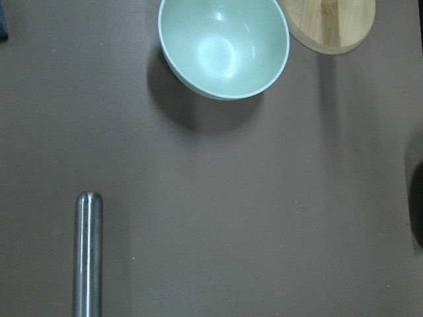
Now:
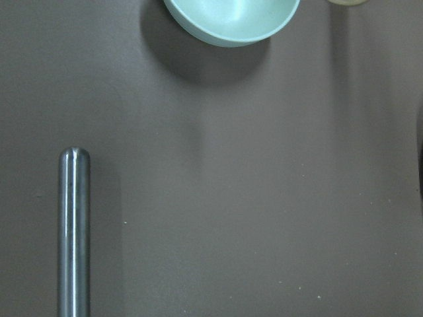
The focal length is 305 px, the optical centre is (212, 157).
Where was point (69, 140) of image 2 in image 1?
[84, 185]
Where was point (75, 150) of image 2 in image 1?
[89, 194]
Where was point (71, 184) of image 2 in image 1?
[85, 225]
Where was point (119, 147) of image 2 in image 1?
[128, 190]
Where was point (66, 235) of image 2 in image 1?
[81, 272]
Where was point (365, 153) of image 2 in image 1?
[355, 189]
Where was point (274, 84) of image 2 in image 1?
[268, 128]
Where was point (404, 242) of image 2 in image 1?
[396, 273]
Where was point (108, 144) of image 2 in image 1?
[119, 188]
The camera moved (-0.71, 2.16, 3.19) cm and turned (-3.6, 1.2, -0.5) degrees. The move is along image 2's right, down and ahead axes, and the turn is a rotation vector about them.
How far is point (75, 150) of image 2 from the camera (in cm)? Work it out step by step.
In image 1: (89, 194)
Lens distortion: small
Corrected for the turn = (89, 194) rotated by (3.6, -1.2, 0.5) degrees = (82, 174)
Parallax in y = 174 − 150 = 24 px
Pixels from centre = 174 − 157 = 17 px
Depth = (focal length × move down − pixels from centre × move ahead) / parallax = (305 × 2.16 − 17 × 3.19) / 24 = (658.8 − 54.23) / 24 = 604.57 / 24 = 25.2 cm
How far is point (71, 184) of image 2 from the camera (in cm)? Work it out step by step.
In image 1: (85, 225)
Lens distortion: small
Corrected for the turn = (85, 225) rotated by (3.6, -1.2, 0.5) degrees = (78, 205)
Parallax in y = 205 − 184 = 21 px
Pixels from centre = 205 − 157 = 48 px
Depth = (focal length × move down − pixels from centre × move ahead) / parallax = (305 × 2.16 − 48 × 3.19) / 21 = (658.8 − 153.12) / 21 = 505.68 / 21 = 24.1 cm
